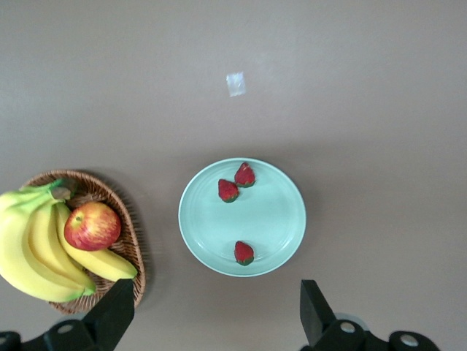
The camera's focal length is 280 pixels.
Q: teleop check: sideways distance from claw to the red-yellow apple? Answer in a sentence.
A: In the left-right direction, the red-yellow apple is displaced from the claw by 7.8 inches left.
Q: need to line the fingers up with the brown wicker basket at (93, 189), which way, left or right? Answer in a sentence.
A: Aligning the TCP with the brown wicker basket requires a shift to the left.
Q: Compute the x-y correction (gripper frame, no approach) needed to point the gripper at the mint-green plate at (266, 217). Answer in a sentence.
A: The alignment correction needed for the mint-green plate at (266, 217) in the tool frame is 2.3 inches right and 1.0 inches down.
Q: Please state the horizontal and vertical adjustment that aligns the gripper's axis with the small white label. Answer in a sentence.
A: To point right at the small white label, I need to shift 0.4 inches right and 7.1 inches up.
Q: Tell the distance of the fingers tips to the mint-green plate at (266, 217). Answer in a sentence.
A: The straight-line distance between the gripper tips and the mint-green plate is 11.7 inches.
